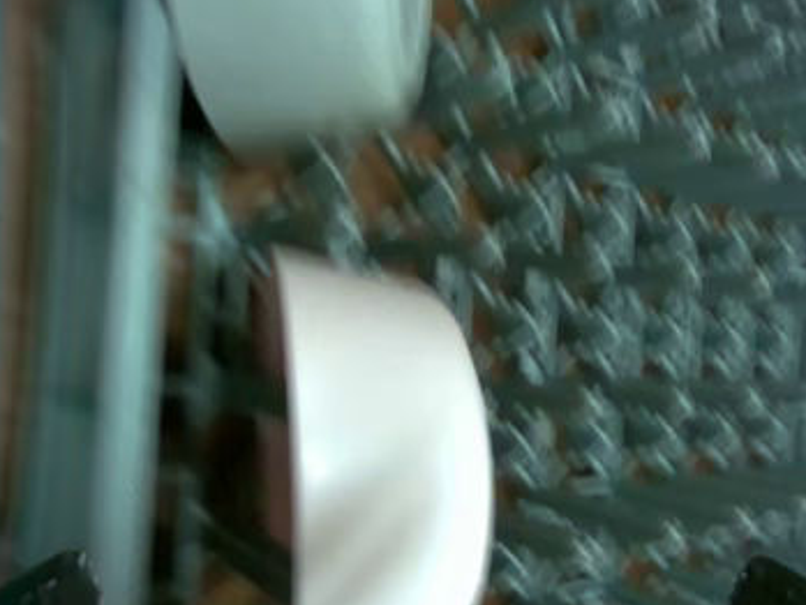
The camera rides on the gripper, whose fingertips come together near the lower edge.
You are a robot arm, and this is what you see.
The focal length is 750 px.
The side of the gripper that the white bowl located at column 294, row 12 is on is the left.
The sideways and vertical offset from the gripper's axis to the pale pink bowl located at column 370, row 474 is 0.9 cm to the left and 2.6 cm down.
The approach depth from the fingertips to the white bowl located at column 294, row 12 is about 10.6 cm.
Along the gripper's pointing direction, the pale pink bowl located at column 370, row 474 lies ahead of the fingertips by 6.2 cm.
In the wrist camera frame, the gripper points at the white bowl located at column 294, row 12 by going up.
